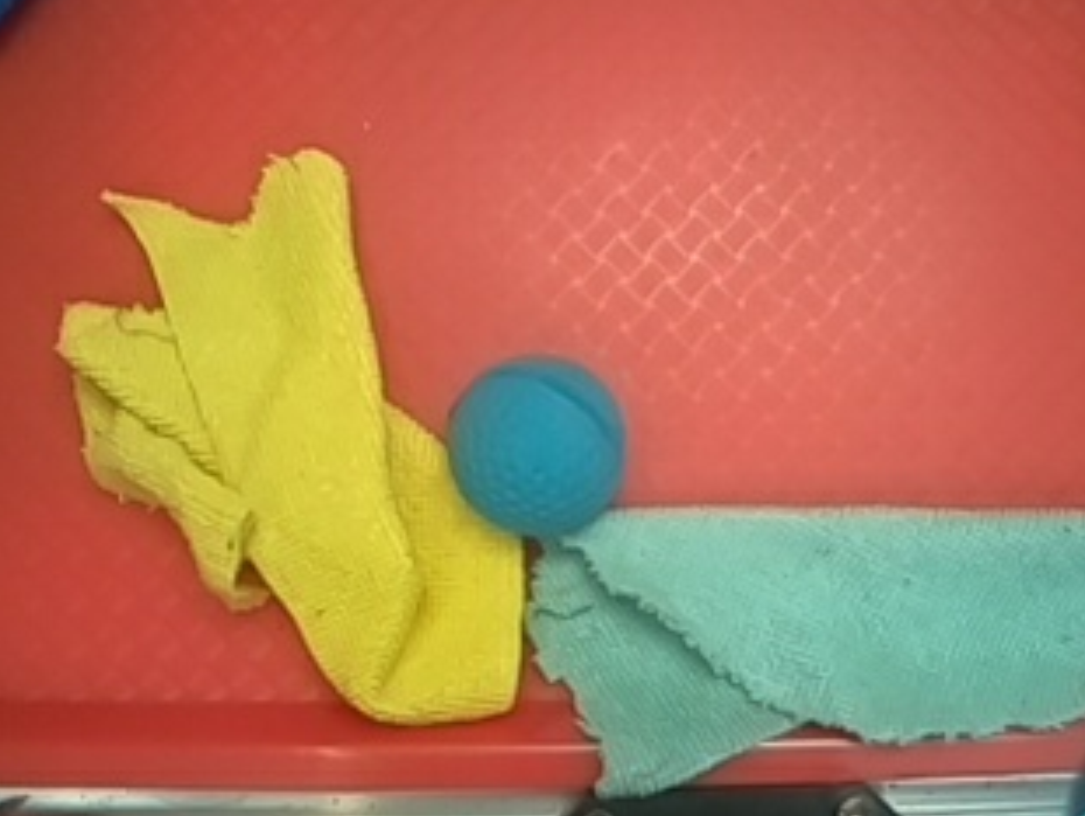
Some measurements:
Could you work out the distance between the ball at pixel column 537, row 443 and the tray at pixel column 733, row 19 (meters)?
0.128
What's the depth to the ball (meters)?
0.258
Quick check: width of the ball (meters)?
0.041
Give me the depth of the tray. [meters]
0.302
